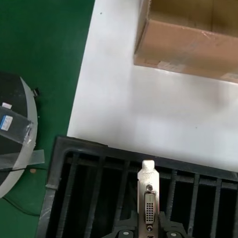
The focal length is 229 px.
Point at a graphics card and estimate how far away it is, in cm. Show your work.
Location: (148, 211)
Edge pixels: (138, 215), (158, 215)
Size in pixels = 158 - 138 = 20 px
Real size: about 1.3 cm
Distance from the camera = focal length * real size / size in pixels = 229 * 1.3 / 20 = 14.9 cm
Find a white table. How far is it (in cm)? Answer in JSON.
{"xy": [192, 121], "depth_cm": 52.4}
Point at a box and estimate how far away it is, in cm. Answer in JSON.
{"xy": [198, 48], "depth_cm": 42.0}
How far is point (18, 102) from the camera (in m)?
0.908
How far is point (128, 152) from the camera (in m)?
0.337
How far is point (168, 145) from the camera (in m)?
0.506
